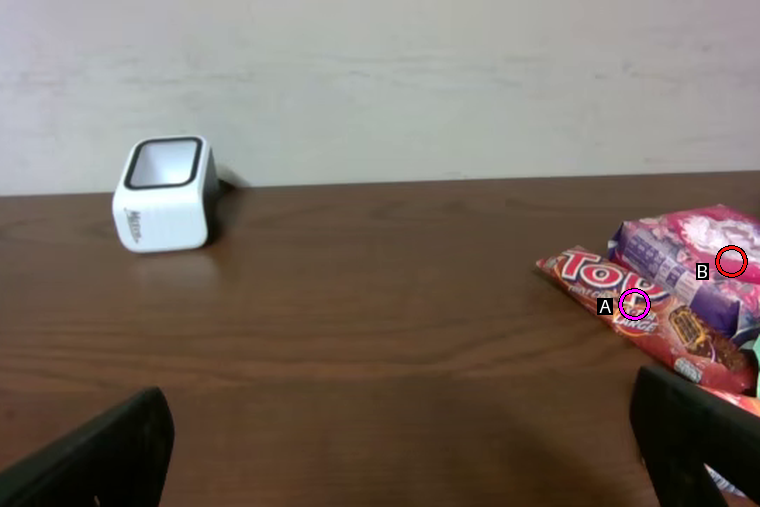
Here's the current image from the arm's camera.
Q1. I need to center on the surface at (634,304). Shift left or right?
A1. right

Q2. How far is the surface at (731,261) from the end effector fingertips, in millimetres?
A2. 347

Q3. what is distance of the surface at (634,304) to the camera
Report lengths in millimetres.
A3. 343

